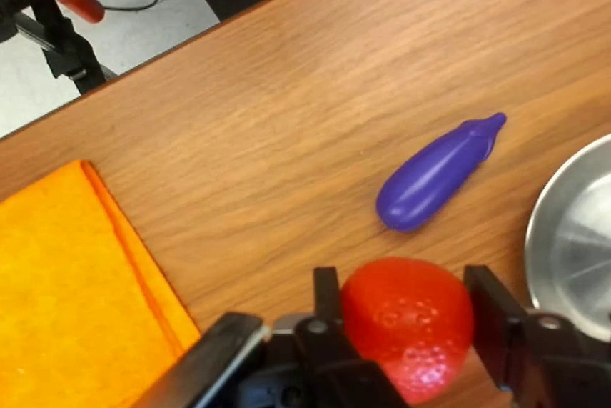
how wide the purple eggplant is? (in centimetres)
2.9 cm.
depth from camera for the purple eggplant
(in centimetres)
28.5 cm.
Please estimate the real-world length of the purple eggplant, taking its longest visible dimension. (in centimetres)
8.8 cm.
